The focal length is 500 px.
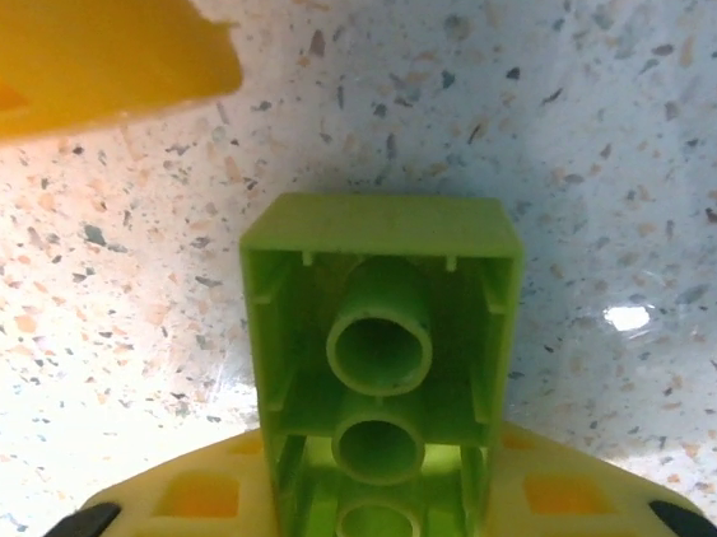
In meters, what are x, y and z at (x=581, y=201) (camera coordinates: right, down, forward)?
(0.033, -0.010, 0.072)

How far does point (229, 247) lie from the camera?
8.4 cm

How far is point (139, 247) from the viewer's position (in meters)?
0.087

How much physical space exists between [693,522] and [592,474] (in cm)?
1.3

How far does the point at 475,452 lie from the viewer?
7.3cm

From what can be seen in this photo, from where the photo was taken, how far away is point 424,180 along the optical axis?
0.245 feet

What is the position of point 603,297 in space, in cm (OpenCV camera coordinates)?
(3.9, 0.5, 7.8)

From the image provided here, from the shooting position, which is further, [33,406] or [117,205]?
[33,406]

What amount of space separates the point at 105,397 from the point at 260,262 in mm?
62

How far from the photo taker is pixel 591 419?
0.287ft

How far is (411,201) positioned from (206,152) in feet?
0.109

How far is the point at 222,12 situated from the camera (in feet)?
0.228

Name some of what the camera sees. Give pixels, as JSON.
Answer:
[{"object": "green lego", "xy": [378, 322]}]

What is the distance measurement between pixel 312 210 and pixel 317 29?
25mm

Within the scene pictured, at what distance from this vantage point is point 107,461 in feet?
0.363

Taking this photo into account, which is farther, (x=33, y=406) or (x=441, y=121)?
(x=33, y=406)

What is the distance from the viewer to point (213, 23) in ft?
0.230
